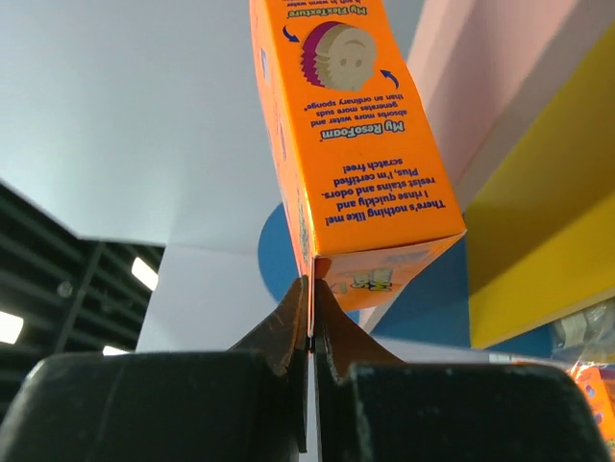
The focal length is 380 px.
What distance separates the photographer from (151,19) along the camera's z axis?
1.401 feet

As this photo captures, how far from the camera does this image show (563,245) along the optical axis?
0.29 meters

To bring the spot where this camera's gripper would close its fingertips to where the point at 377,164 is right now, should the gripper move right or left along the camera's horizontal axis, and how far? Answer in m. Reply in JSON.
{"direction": "right", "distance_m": 0.020}

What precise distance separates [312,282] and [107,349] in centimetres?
303.8

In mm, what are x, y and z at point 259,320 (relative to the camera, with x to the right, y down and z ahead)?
(-147, 223, 1006)

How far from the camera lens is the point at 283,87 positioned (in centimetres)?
12.2

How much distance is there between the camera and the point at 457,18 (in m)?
0.18

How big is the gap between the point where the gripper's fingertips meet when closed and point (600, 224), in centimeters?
21.9

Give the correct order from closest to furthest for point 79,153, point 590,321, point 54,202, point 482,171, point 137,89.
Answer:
1. point 482,171
2. point 590,321
3. point 137,89
4. point 79,153
5. point 54,202

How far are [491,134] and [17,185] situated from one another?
38.28 inches

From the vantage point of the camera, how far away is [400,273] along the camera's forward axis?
13.5 centimetres

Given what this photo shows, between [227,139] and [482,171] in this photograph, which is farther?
[227,139]

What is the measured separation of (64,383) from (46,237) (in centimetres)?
250.8

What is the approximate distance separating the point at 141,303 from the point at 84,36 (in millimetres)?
2904

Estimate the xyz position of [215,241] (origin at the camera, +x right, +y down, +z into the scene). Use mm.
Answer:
(-265, 11, 1007)

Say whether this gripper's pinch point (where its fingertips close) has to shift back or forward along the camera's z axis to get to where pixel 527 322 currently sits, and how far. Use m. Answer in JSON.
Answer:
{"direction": "forward", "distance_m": 0.173}

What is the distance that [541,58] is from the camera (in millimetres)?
106

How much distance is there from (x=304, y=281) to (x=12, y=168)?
86.3 cm

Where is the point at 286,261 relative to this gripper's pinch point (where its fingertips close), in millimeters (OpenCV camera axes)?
(-33, 12, 309)

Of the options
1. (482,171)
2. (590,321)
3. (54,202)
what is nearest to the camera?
(482,171)

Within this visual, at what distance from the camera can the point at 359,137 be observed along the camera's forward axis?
0.12 meters

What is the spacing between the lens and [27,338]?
6.631 feet

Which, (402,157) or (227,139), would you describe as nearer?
(402,157)

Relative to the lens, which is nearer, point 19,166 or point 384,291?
point 384,291

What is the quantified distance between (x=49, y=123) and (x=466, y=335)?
698 millimetres

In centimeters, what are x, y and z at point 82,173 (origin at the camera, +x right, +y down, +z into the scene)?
(-46.3, -12.5, 74.4)

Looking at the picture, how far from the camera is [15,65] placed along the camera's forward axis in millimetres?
507
